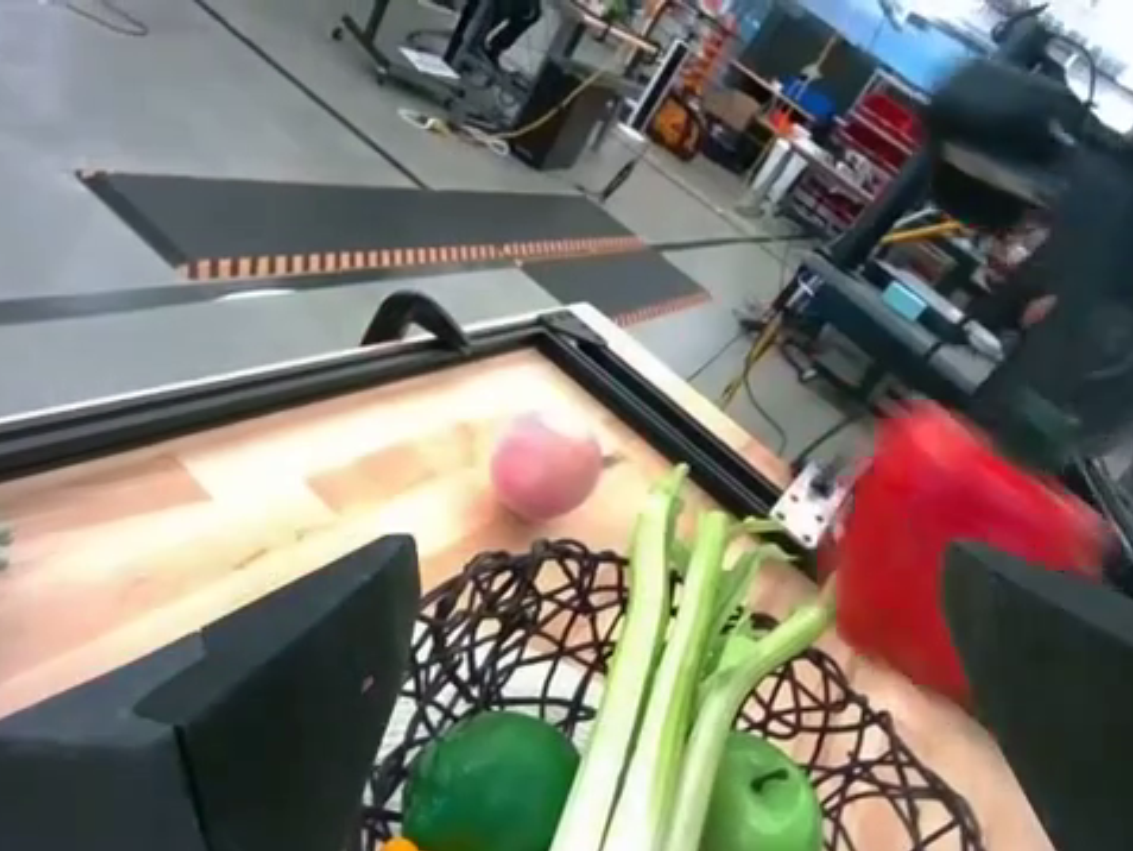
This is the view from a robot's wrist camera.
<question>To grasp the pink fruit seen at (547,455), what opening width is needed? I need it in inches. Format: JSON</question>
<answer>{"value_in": 2.7}</answer>
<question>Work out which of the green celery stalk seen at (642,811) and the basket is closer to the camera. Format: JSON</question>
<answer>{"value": "green celery stalk"}</answer>
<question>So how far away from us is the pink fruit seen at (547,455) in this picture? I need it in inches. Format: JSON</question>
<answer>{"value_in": 19.8}</answer>
